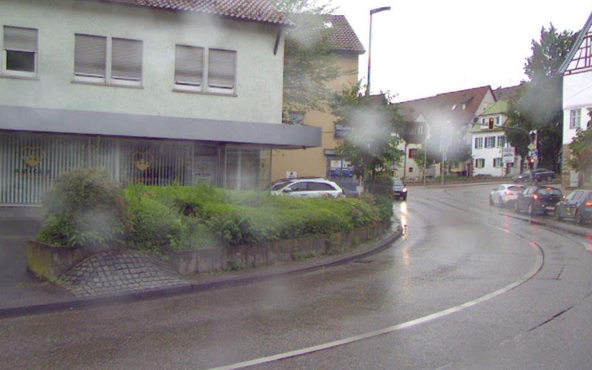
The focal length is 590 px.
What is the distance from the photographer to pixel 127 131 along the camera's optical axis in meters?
17.9

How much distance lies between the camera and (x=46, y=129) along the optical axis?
57.5ft

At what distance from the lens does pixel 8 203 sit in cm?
1705

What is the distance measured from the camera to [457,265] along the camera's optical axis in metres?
11.9

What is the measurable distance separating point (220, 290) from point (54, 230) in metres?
3.17

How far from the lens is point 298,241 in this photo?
42.7 ft

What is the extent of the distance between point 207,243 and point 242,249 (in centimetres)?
94

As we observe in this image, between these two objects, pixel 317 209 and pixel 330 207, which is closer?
pixel 317 209

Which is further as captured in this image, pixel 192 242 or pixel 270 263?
pixel 270 263

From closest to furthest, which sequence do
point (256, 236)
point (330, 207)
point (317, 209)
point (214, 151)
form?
1. point (256, 236)
2. point (317, 209)
3. point (330, 207)
4. point (214, 151)

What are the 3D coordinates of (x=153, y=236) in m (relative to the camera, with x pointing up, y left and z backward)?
(-0.85, 2.48, -10.07)

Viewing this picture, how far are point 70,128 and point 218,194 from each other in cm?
633

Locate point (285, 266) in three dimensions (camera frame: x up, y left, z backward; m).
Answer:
(-1.52, 0.22, -11.60)

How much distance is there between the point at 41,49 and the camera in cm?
1741

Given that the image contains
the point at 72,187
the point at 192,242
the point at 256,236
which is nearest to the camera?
the point at 72,187

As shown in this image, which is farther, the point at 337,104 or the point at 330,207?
the point at 337,104

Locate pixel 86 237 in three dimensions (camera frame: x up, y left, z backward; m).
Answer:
(-0.81, 3.36, -9.16)

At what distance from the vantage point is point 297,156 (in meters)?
34.4

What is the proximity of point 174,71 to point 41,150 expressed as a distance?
4958mm

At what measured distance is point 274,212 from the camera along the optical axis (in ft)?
41.1

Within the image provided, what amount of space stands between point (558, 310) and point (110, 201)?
259 inches

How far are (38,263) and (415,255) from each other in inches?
316

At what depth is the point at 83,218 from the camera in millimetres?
9221
